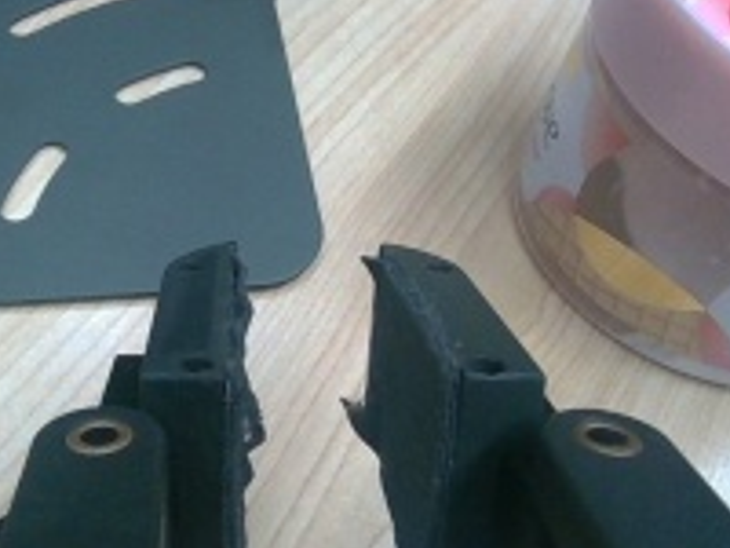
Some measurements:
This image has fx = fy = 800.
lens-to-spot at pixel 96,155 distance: 18.9 cm
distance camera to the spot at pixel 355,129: 21.1 cm
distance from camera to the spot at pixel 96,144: 19.1 cm
